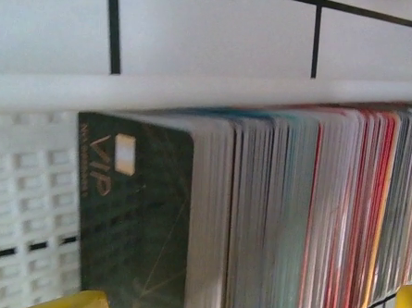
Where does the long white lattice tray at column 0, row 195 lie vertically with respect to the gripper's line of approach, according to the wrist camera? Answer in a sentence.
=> You need 1.5 centimetres up.
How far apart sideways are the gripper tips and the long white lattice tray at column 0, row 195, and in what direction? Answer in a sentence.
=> My estimate is 7.8 centimetres left.
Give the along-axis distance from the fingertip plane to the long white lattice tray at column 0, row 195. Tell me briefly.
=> Still 3.1 centimetres.
